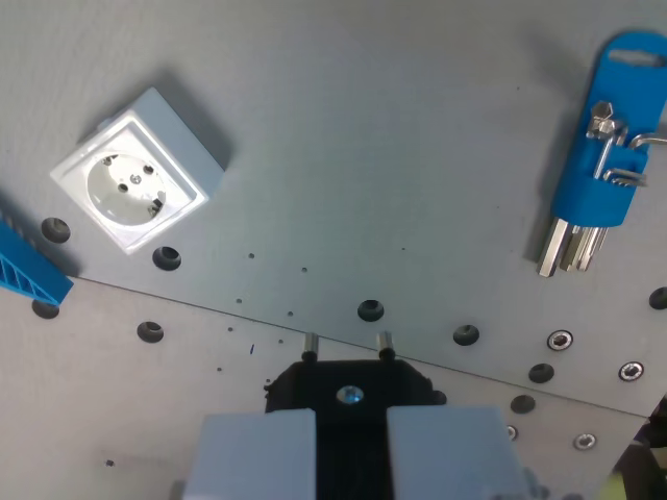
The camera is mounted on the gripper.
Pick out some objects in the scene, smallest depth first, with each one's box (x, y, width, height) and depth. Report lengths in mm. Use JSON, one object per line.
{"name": "white power socket", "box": [51, 89, 172, 165], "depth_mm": 352}
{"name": "blue plastic part", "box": [552, 32, 115, 195], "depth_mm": 361}
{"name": "blue hex key set", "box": [538, 32, 129, 245], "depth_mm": 365}
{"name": "blue plastic part", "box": [0, 221, 73, 85], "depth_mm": 384}

